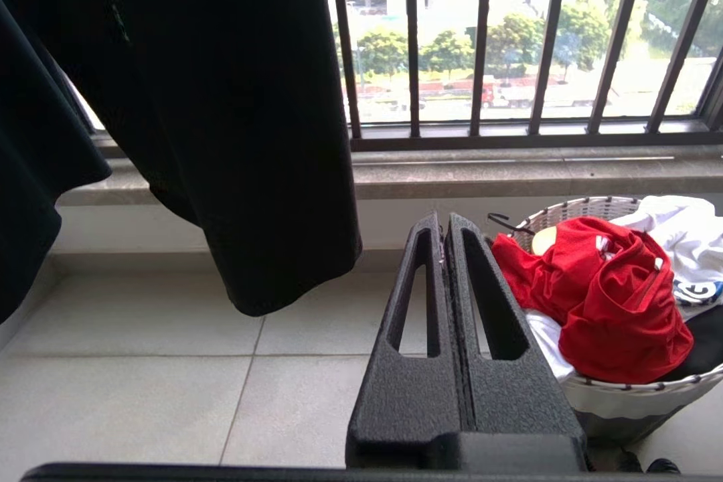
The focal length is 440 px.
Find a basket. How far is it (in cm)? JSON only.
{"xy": [622, 410], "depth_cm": 55.3}
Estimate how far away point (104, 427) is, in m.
0.85
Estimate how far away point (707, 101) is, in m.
0.93
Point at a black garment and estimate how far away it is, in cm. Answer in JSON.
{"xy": [714, 325], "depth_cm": 56.7}
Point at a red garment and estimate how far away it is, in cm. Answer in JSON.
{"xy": [595, 283], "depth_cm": 49.4}
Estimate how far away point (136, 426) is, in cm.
84.7
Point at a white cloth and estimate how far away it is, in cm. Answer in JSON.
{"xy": [675, 218], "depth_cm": 67.1}
